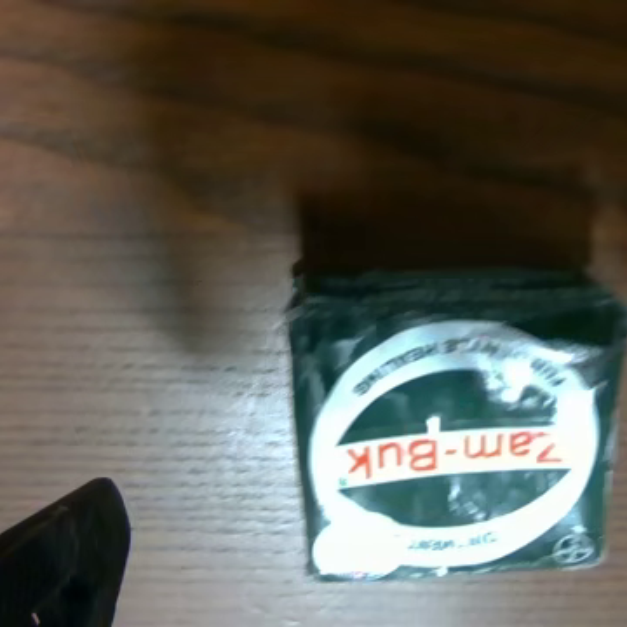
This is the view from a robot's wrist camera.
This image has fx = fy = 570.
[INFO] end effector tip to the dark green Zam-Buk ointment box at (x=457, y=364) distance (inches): 1.1
